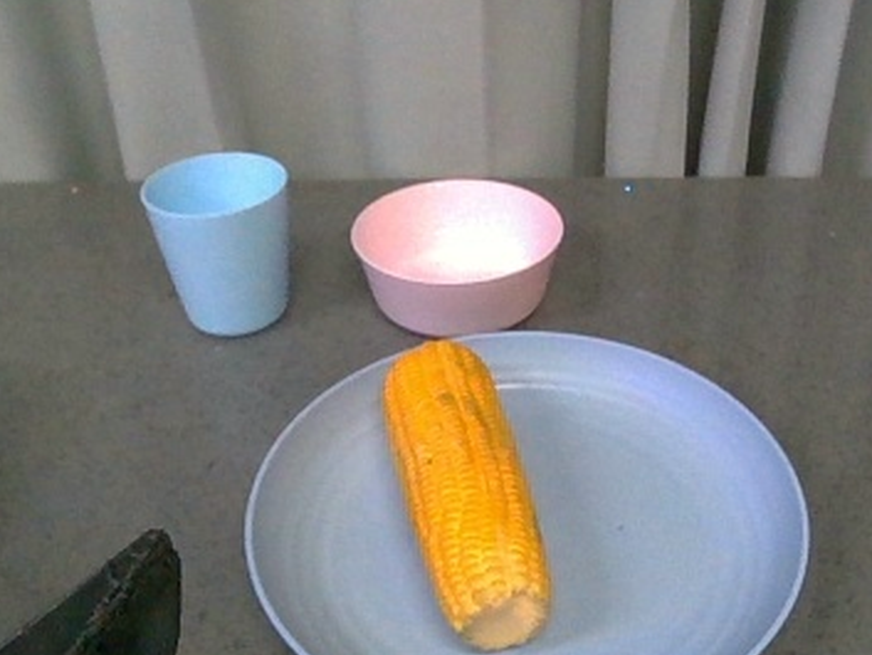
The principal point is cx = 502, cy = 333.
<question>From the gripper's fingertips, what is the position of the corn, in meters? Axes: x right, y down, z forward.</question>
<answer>[-0.026, 0.023, 0.284]</answer>
